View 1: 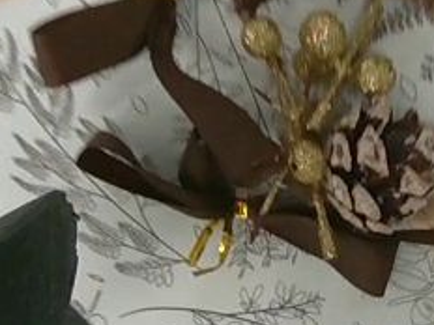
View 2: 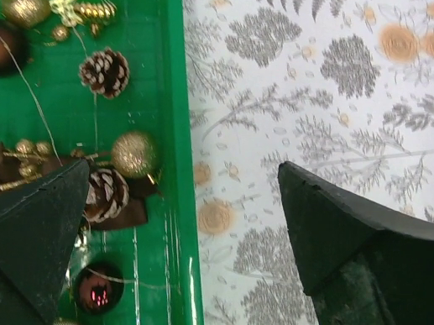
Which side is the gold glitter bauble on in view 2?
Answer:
left
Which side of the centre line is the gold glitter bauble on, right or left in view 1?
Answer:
right
